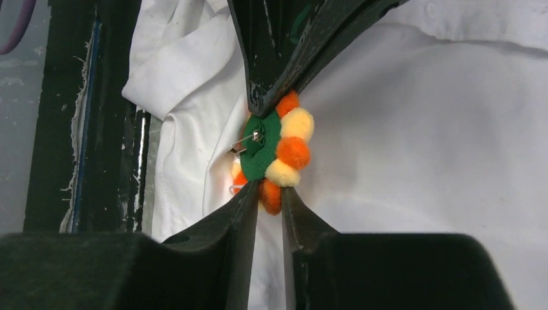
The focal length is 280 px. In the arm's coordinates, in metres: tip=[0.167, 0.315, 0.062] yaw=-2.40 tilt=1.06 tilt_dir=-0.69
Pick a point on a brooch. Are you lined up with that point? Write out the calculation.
Brooch: at (277, 152)
Spot straight below the gripper: (268, 188)
Gap right in the image ≈ 0.009 m
Gap up in the image ≈ 0.017 m
Image right, in the arm's axes = (cos(yaw), sin(yaw)) = (cos(-2.40), sin(-2.40)) = (-0.737, -0.675)
Image up, in the arm's axes = (-sin(yaw), cos(yaw)) = (0.675, -0.737)
Move = gap right * image right + gap up * image up = 0.009 * (-0.737, -0.675) + 0.017 * (0.675, -0.737) = (0.005, -0.019) m
Goal = tip + move = (0.167, 0.315) + (0.005, -0.019) = (0.172, 0.296) m
Length of the move = sqrt(0.005^2 + (-0.019)^2) = 0.01965 m
Lined up (within 0.02 m)? 0.01965 < 0.02, so yes
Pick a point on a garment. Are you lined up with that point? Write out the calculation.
Garment: at (420, 129)
Spot straight below the gripper: (268, 188)
Gap right in the image ≈ 0.088 m
Gap up in the image ≈ 0.040 m
Image right, in the arm's axes = (cos(yaw), sin(yaw)) = (cos(-2.40), sin(-2.40)) = (-0.737, -0.675)
Image up, in the arm's axes = (-sin(yaw), cos(yaw)) = (0.675, -0.737)
Move = gap right * image right + gap up * image up = 0.088 * (-0.737, -0.675) + 0.040 * (0.675, -0.737) = (-0.038, -0.089) m
Goal = tip + move = (0.167, 0.315) + (-0.038, -0.089) = (0.129, 0.226) m
Length of the move = sqrt((-0.038)^2 + (-0.089)^2) = 0.097 m
Lined up (within 0.02 m)? 0.097 >= 0.02, so no
